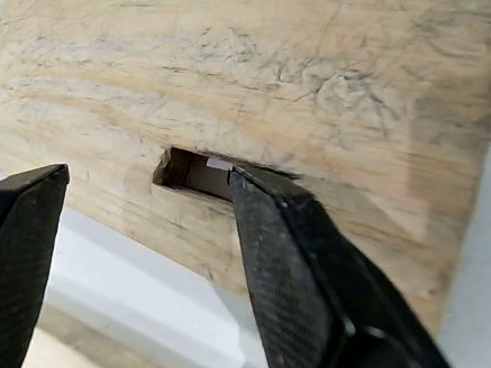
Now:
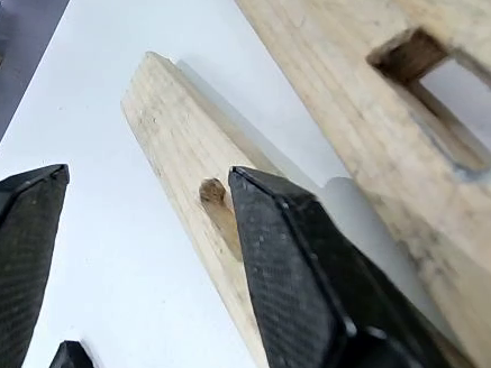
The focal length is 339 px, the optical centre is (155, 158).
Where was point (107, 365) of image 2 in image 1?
out of view
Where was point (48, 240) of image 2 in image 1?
on the gripper
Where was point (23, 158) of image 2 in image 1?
out of view
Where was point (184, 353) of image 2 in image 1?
out of view
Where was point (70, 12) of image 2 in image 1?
out of view
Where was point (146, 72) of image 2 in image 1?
out of view
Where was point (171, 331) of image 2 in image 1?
out of view
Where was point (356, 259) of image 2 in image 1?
on the gripper
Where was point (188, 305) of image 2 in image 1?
out of view
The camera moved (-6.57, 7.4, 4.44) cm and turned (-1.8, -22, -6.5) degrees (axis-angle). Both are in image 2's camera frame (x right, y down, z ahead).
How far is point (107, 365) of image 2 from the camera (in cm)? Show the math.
Same point in image 1: out of view, so can't triangulate
Depth ≈ 15.4 cm
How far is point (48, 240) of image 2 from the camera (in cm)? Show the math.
Same point in image 1: it moves with the camera, so can't triangulate
Depth ≈ 8.9 cm
